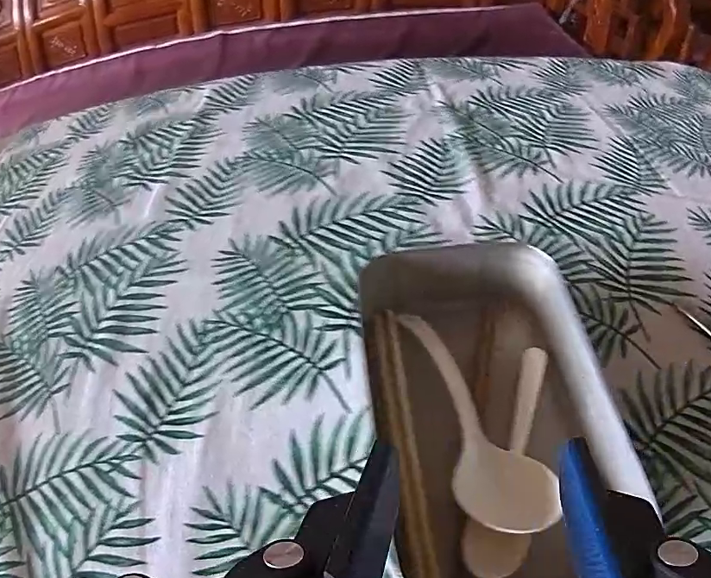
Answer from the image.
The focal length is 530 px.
- depth of point (348, 332) (cm): 35.3
- depth of point (644, 188) (cm): 44.6
- depth of point (168, 449) (cm): 30.3
- depth of point (92, 185) (cm): 51.4
- depth of point (608, 110) (cm): 55.3
